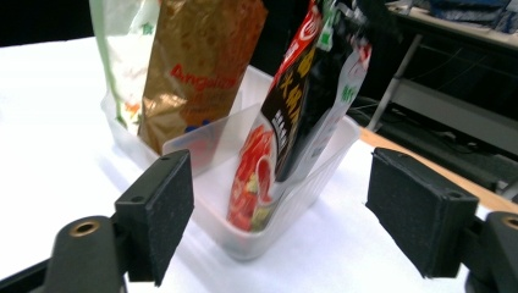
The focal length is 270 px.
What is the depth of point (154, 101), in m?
0.218
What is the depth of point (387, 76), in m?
1.896
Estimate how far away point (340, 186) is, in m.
0.308
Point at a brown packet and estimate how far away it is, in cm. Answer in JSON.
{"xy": [208, 29], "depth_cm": 19.7}
